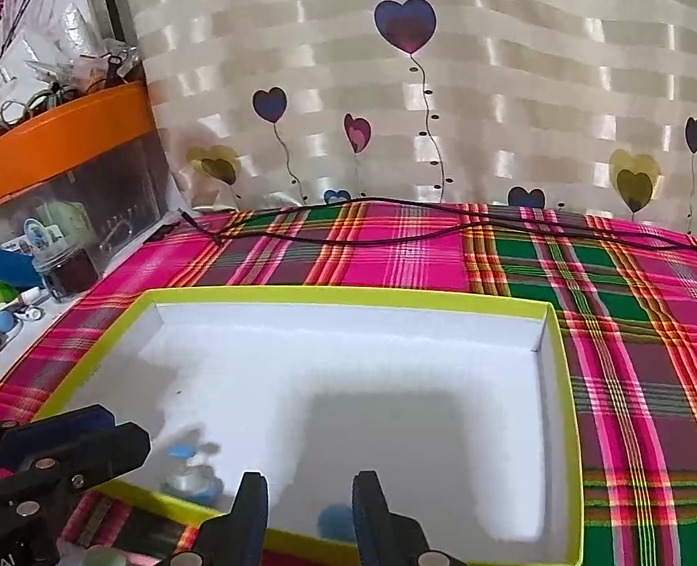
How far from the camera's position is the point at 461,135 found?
43.0 centimetres

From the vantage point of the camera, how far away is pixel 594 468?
15.9 cm

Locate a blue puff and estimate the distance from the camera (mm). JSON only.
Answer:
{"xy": [337, 519], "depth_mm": 155}

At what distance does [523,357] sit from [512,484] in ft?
0.288

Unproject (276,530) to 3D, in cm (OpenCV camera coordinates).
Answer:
(-2.5, 8.7, 12.5)

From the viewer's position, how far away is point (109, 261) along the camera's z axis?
0.469m

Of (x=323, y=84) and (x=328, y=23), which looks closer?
(x=328, y=23)

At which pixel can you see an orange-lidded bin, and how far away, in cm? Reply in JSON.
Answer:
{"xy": [61, 147], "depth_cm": 36.5}

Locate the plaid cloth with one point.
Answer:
[685, 442]

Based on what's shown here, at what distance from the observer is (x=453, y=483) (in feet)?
0.542

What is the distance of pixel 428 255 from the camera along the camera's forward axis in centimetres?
35.3

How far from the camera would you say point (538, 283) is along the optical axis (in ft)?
0.994

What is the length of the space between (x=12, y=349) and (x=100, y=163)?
0.255 metres

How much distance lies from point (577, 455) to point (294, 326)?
0.192m

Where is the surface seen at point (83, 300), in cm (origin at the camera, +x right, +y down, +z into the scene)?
(-28.8, 0.6, 38.6)

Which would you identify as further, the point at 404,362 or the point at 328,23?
the point at 328,23

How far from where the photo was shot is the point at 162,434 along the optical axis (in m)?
0.206

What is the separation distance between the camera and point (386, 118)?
454 millimetres

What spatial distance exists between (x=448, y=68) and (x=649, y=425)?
376mm

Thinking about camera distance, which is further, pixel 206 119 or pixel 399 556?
pixel 206 119
